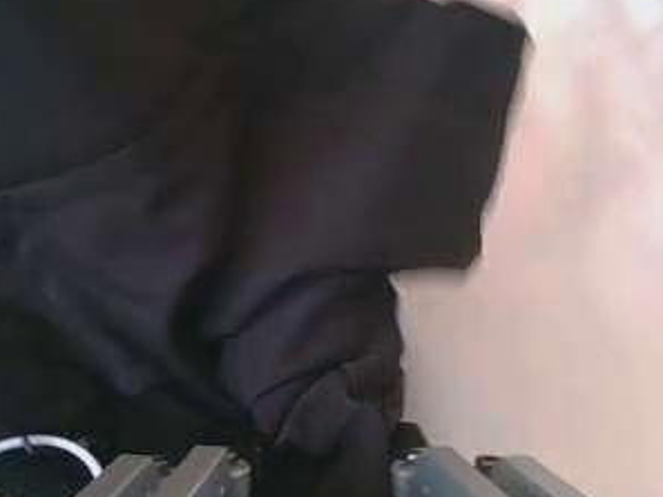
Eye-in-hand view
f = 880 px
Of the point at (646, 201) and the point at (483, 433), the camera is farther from the point at (646, 201).
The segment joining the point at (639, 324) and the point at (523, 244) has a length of 5.4 centimetres.
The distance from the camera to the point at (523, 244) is 36.2 centimetres.
